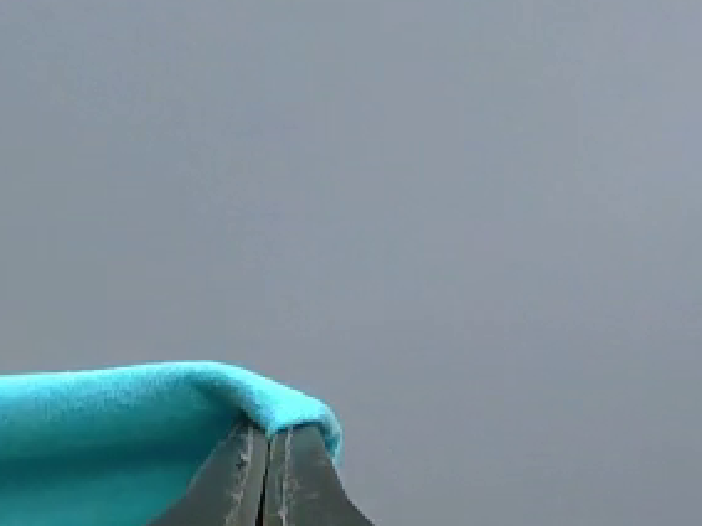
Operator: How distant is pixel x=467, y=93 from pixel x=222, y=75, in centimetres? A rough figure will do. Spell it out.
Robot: Ten centimetres
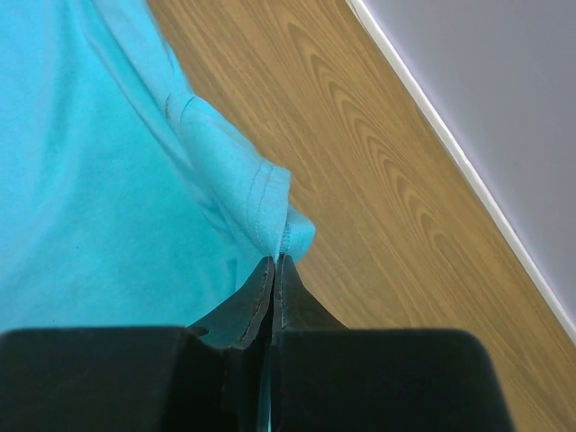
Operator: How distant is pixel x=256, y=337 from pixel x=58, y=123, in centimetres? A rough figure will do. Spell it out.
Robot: Twenty-eight centimetres
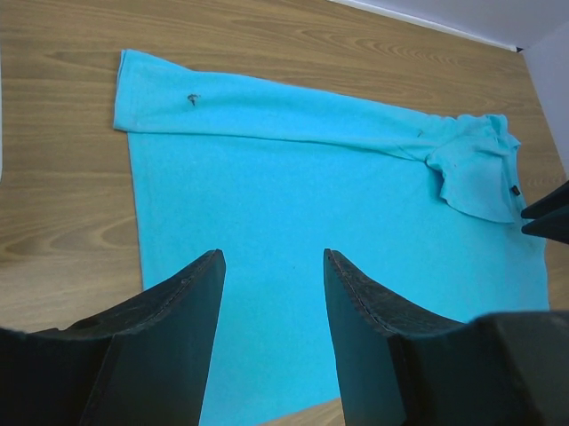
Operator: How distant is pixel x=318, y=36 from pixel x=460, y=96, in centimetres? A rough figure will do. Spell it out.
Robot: Twenty-nine centimetres
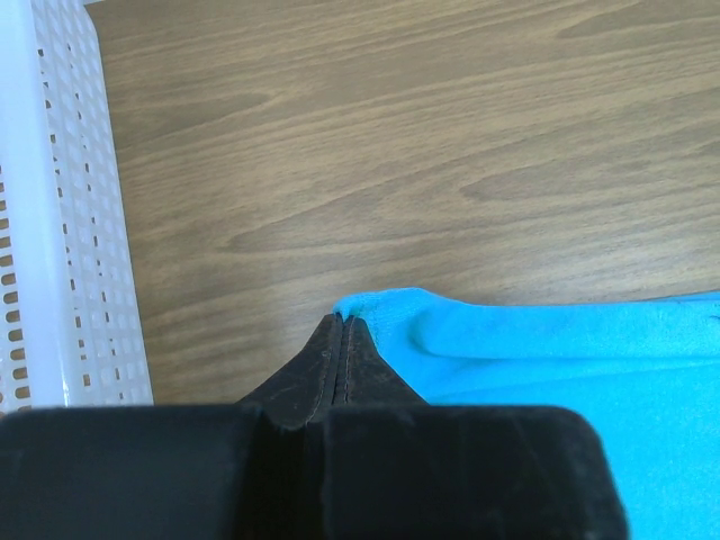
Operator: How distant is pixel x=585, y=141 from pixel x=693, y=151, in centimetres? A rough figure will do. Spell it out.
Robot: Five centimetres
